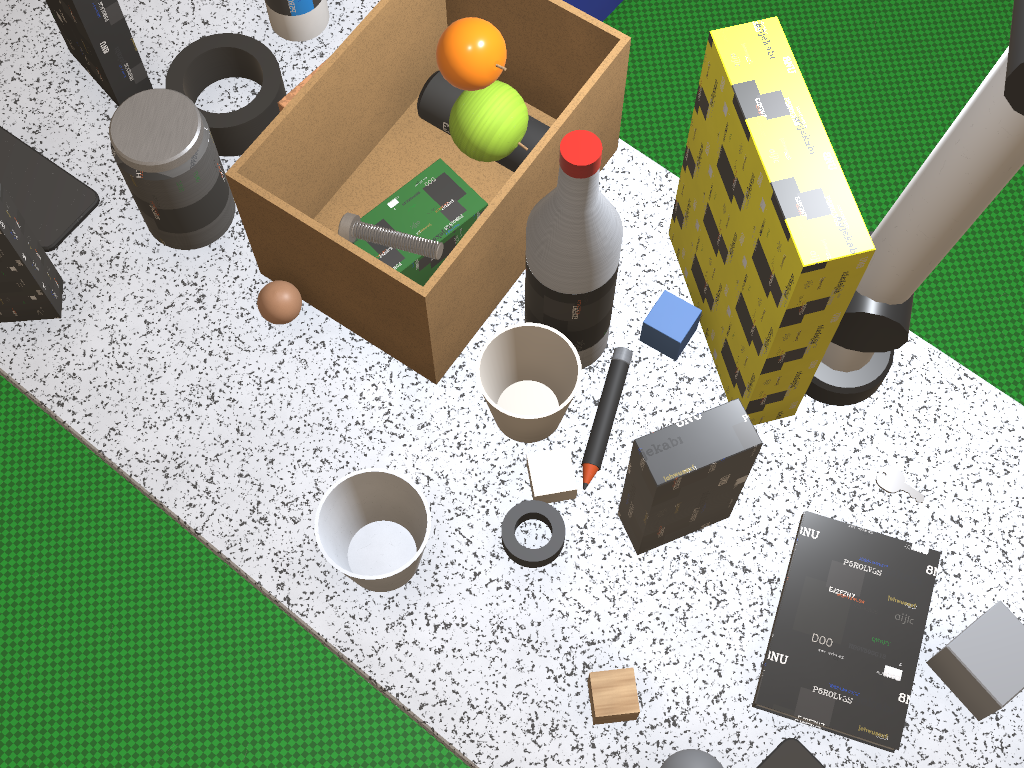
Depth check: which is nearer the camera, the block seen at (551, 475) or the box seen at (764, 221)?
I'd say the box.
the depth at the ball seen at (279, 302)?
About 1.214 m.
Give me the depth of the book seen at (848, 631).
The book seen at (848, 631) sits about 1.117 m away.
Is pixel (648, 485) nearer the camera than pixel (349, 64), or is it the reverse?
Pixel (648, 485), by the look of it.
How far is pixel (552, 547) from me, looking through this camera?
I'd estimate 1.142 m.
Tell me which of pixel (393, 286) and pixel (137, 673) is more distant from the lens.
Pixel (137, 673) is the farther one.
